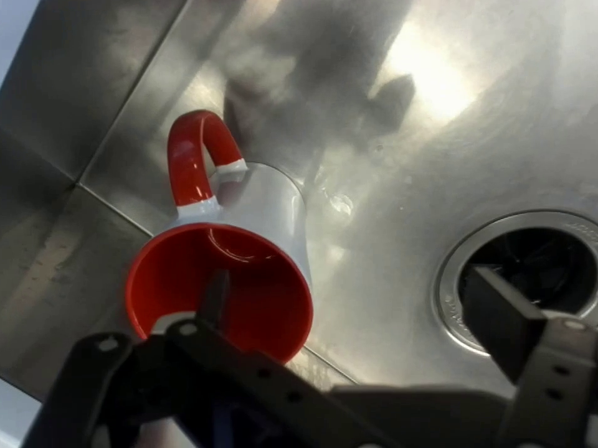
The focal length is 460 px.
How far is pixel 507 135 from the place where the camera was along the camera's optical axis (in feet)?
0.91

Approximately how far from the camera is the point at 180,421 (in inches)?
4.42

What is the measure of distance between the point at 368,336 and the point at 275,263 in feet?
0.38

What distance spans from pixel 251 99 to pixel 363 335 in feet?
0.65

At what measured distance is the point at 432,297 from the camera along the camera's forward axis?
1.103 ft

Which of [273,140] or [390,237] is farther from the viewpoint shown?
[390,237]

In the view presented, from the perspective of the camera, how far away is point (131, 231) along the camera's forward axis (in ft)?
1.00

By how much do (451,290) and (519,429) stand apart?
266 millimetres

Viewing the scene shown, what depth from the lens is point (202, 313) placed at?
12.4 cm

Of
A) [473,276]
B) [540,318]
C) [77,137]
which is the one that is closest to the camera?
[540,318]

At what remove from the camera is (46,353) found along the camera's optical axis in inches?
7.81

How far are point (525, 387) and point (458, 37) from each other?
0.707 ft

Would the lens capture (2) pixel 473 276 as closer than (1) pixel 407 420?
No

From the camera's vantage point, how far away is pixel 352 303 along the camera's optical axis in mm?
343

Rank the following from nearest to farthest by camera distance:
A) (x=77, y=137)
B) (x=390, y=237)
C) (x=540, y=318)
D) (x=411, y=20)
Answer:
(x=540, y=318) < (x=411, y=20) < (x=77, y=137) < (x=390, y=237)

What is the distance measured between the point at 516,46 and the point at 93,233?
0.27 metres

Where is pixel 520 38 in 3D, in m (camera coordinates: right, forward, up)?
(0.117, 0.254, 0.099)

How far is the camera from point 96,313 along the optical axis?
23.6 centimetres

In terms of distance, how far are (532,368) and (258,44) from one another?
0.22 m

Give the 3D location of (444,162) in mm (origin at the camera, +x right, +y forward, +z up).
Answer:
(88, 288, 38)

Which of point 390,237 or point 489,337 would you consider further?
point 390,237

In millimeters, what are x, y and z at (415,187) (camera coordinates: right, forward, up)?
(73, 297, 23)

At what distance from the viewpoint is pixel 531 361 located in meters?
0.10
